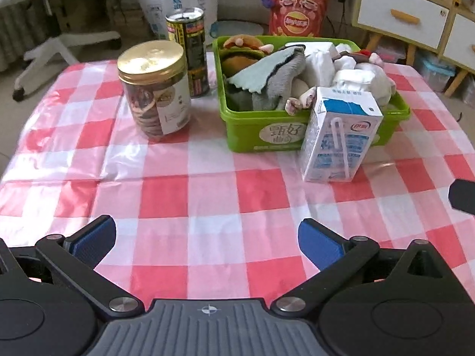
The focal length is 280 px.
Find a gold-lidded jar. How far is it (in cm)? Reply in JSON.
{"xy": [154, 89], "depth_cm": 31.3}
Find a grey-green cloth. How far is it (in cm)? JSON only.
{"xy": [270, 74], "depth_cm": 29.8}
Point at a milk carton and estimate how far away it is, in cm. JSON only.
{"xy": [338, 138], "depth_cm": 26.1}
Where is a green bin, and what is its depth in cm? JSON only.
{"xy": [247, 131], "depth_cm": 32.2}
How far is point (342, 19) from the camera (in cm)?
105.5
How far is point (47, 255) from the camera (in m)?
0.077
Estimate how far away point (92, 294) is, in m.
0.063
